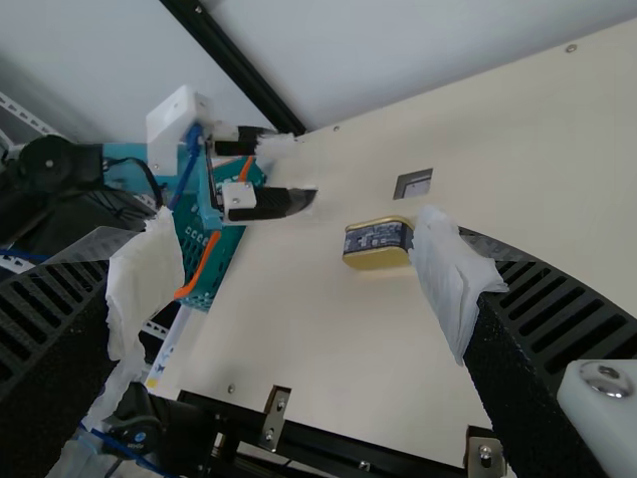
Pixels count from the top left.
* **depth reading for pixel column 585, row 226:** 0.429 metres
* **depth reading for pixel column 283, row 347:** 0.602 metres
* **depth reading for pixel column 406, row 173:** 0.648 metres
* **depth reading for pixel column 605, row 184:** 0.441 metres
